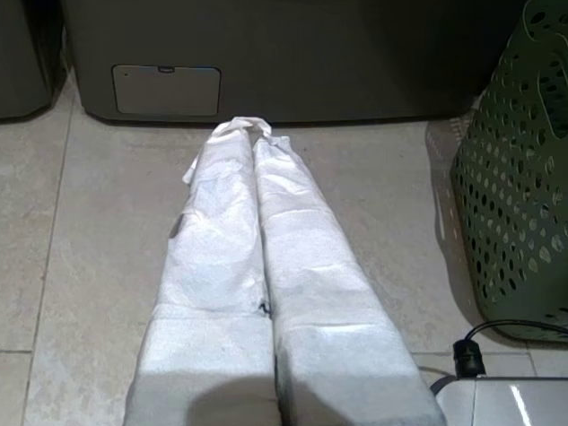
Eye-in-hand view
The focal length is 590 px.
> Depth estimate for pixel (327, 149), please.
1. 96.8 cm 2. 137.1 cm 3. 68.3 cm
1. 96.8 cm
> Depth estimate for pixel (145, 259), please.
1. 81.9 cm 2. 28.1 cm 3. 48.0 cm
1. 81.9 cm
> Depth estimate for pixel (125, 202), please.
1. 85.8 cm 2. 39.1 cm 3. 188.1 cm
1. 85.8 cm
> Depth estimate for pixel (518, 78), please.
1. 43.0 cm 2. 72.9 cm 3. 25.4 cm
2. 72.9 cm
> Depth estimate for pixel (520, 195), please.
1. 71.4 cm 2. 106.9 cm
1. 71.4 cm
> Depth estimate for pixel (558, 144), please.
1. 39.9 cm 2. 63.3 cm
2. 63.3 cm
